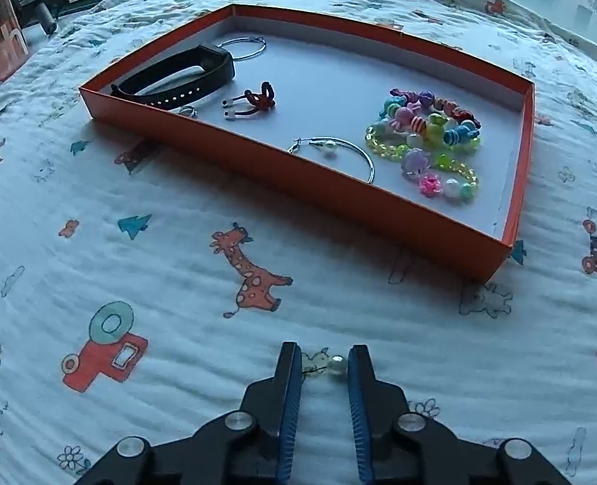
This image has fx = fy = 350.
**Find the distance between point <36, 196> and the camera. Roughly is fine.**
19cm.

**How far from point <485, 363> is the pearl earring at pixel <335, 365>? Roughly is fine.**
6cm.

**Camera-to-point <20, 279> range? Roughly is fine.**
15cm.

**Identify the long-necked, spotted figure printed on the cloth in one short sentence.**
It is a giraffe.

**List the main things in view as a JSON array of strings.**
["shallow box", "black wristband", "silver hoops", "beaded bracelets", "small dark red knotted item", "small pearl-like bead", "patterned cloth", "gripper jaws"]

**How far back from the lens is the pearl earring at pixel <335, 365>? Roughly is fine.**
13cm.

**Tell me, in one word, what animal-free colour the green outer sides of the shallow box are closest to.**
Orange

